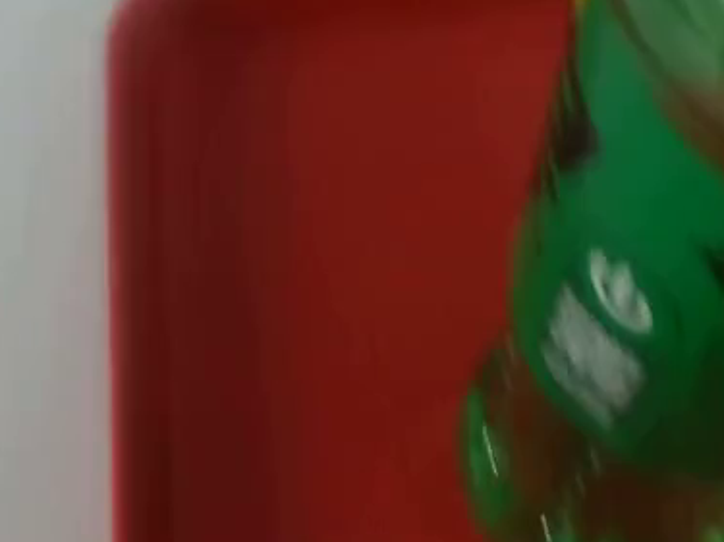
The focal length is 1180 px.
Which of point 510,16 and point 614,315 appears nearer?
point 614,315

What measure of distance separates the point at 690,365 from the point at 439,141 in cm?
16.9

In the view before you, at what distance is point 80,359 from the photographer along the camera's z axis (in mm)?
253

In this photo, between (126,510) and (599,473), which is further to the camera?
(126,510)

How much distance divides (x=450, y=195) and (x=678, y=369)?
0.158 metres

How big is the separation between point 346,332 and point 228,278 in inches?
1.12

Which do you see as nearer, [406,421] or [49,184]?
[406,421]

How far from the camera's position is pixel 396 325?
0.254m

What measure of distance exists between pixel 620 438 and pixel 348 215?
13.8cm

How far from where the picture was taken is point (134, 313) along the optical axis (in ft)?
0.801

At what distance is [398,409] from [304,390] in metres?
0.020

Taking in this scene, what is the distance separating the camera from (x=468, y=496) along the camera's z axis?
0.231 meters

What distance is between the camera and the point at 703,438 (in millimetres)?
127

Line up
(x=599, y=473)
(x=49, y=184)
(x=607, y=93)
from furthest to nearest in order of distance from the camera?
(x=49, y=184)
(x=599, y=473)
(x=607, y=93)

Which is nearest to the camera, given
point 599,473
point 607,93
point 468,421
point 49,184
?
point 607,93

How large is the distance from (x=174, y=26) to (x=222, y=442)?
99 millimetres

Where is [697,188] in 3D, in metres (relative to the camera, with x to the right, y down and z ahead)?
(0.027, -0.007, 0.095)

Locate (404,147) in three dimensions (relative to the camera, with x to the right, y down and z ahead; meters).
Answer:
(0.010, -0.029, 0.276)

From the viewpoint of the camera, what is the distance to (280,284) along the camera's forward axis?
0.258 metres

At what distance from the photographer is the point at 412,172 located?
272 mm

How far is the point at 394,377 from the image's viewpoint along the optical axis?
248 mm

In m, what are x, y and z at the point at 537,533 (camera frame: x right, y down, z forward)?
(0.030, 0.046, 0.203)

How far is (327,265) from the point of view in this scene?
261mm
